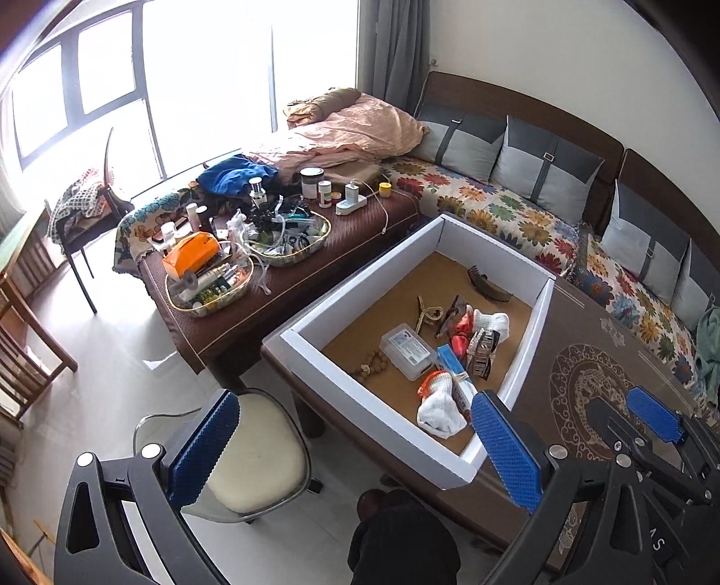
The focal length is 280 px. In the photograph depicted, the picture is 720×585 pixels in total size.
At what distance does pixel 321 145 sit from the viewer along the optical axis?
1.068 meters

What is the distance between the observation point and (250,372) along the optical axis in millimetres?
1042

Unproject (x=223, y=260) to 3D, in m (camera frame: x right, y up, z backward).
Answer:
(-0.353, 0.145, -0.695)

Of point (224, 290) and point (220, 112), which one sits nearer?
point (224, 290)

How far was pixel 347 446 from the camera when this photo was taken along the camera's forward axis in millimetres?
863

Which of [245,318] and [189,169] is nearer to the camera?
[245,318]

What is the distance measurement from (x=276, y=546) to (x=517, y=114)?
2243mm

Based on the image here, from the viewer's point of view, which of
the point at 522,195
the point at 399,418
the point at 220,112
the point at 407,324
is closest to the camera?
the point at 399,418

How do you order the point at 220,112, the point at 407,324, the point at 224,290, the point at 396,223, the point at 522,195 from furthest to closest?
the point at 220,112 > the point at 522,195 > the point at 396,223 > the point at 224,290 > the point at 407,324

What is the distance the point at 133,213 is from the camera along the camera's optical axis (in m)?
0.812

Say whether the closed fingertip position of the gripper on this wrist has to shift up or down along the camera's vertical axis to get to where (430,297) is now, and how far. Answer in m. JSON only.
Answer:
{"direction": "up", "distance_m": 0.069}

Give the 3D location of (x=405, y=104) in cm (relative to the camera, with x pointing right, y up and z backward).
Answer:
(35.3, 139.8, -145.1)

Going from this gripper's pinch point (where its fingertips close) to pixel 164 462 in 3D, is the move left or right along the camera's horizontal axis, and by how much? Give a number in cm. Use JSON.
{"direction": "left", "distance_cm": 5.6}

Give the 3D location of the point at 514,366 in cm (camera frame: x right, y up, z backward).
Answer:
(27.9, -9.1, -41.5)

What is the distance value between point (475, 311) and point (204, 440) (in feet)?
1.706

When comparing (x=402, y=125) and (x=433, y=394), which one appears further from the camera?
(x=402, y=125)

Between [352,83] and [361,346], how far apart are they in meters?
1.739

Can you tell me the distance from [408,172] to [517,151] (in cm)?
63.2

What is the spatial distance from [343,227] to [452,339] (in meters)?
0.570

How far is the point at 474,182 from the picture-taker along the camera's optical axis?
4.065 ft

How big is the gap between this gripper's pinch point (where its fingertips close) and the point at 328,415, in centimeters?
32.3

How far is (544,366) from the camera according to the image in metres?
0.475

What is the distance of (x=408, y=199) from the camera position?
1.035 metres

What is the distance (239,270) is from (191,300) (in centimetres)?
14.7

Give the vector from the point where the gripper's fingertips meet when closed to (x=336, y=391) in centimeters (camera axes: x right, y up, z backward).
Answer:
(-2.1, -7.0, -23.0)

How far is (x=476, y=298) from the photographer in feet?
1.928

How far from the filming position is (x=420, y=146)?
52.79 inches
